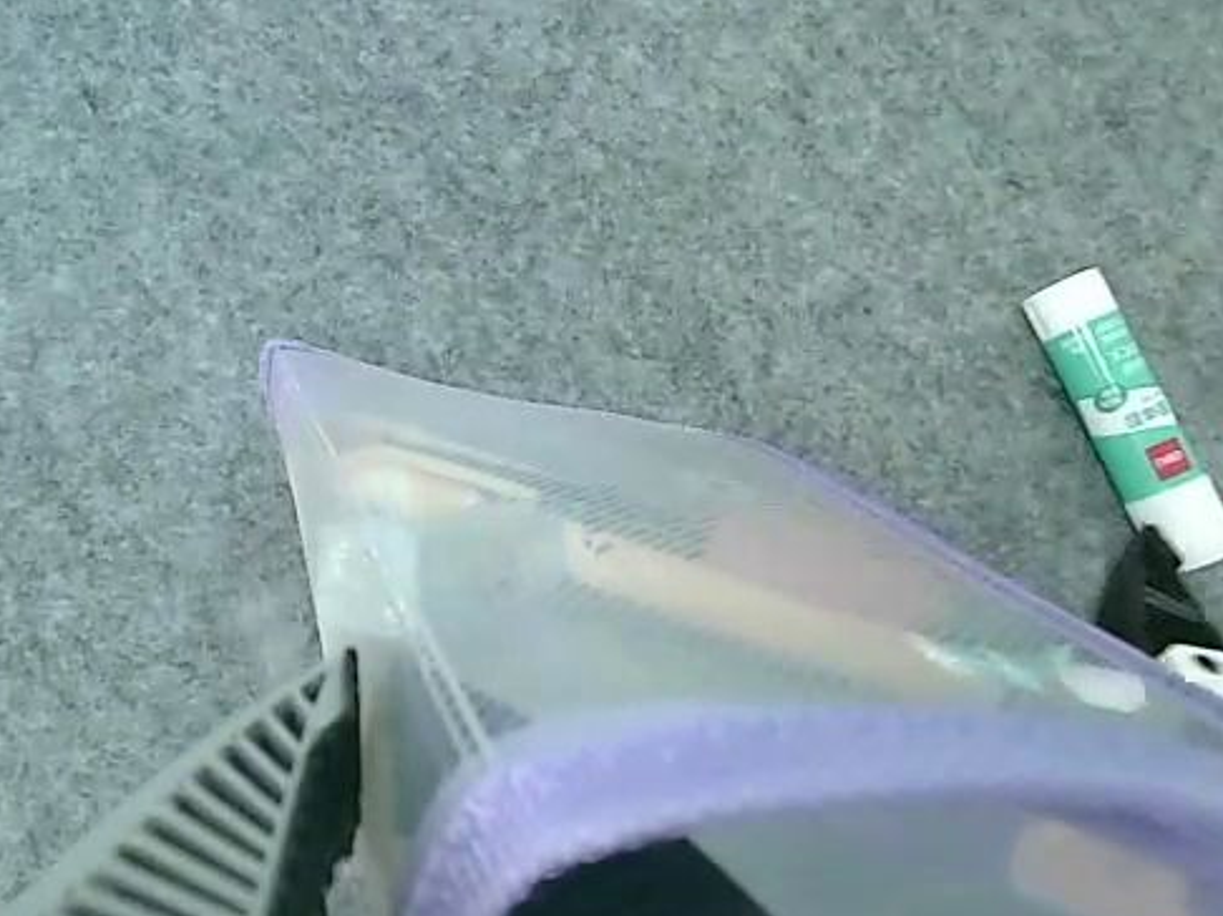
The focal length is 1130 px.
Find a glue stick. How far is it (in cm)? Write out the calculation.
Position in the image: (1151, 461)
Endpoints: (1057, 285), (1205, 565)
Apparent size = sqrt((1205 - 1057)^2 + (565 - 285)^2) = 317 px
True size: about 8.0 cm
Depth = focal length * true size / apparent size = 1130 * 8.0 / 317 = 28.5 cm
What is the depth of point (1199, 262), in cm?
31.6
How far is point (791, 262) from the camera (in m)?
0.309
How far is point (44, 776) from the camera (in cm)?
27.7
